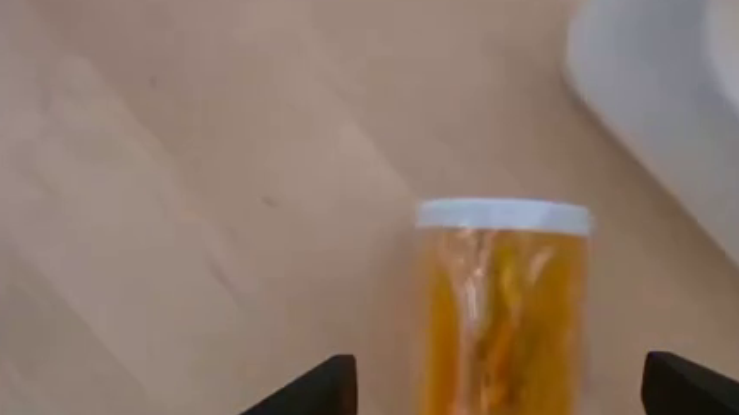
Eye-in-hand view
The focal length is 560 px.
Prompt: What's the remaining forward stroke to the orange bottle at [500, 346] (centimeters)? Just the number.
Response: 1.8

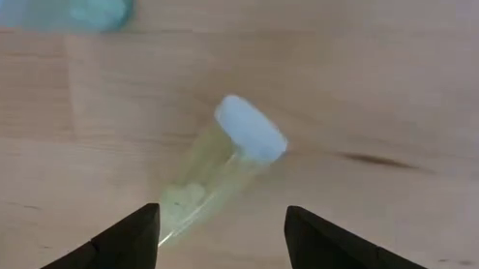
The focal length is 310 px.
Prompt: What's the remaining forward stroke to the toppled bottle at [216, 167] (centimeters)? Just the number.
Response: 2.2

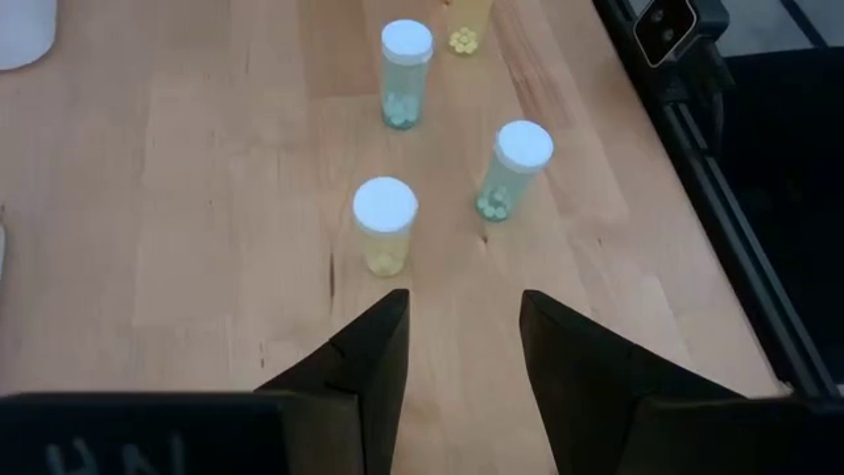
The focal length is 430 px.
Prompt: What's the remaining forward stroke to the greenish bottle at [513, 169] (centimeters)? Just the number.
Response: 11.2

